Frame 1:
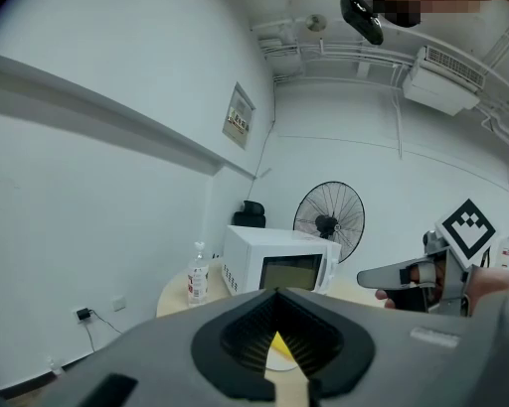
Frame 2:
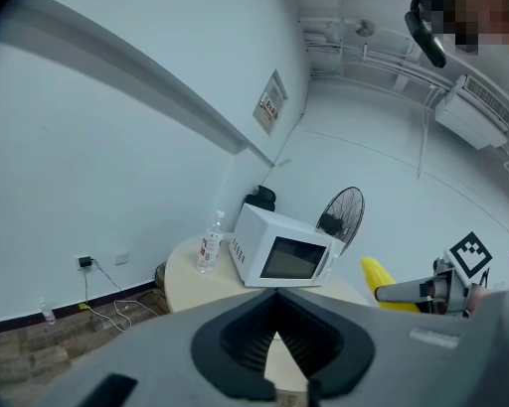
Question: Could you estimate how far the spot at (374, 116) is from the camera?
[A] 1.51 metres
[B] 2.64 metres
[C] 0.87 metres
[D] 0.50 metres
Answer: [A] 1.51 metres

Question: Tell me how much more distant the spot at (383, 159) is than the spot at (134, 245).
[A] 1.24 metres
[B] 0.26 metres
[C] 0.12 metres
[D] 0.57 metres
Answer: [D] 0.57 metres

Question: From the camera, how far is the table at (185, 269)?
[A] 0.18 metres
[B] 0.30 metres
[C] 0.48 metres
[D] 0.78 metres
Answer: [C] 0.48 metres

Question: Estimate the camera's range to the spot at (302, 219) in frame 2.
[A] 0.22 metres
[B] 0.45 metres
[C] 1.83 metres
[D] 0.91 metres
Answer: [C] 1.83 metres

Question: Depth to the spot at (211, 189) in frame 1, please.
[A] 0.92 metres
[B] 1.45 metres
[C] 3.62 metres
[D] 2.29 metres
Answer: [B] 1.45 metres

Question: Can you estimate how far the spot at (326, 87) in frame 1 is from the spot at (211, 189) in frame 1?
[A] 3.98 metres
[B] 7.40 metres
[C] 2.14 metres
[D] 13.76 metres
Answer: [C] 2.14 metres

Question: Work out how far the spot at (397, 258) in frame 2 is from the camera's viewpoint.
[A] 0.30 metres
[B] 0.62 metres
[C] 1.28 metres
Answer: [C] 1.28 metres

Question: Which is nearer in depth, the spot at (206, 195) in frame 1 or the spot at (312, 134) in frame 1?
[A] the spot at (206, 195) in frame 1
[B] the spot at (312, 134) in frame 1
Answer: [A] the spot at (206, 195) in frame 1

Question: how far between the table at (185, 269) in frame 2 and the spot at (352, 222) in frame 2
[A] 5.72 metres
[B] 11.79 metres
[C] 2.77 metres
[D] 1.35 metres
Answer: [D] 1.35 metres

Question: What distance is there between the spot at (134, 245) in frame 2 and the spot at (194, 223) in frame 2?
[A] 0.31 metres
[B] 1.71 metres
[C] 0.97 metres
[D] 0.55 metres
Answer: [D] 0.55 metres

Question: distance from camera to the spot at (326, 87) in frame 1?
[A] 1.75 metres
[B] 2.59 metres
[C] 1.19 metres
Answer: [A] 1.75 metres

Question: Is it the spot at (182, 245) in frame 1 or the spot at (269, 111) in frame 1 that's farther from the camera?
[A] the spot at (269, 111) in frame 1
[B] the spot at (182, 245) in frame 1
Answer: [A] the spot at (269, 111) in frame 1

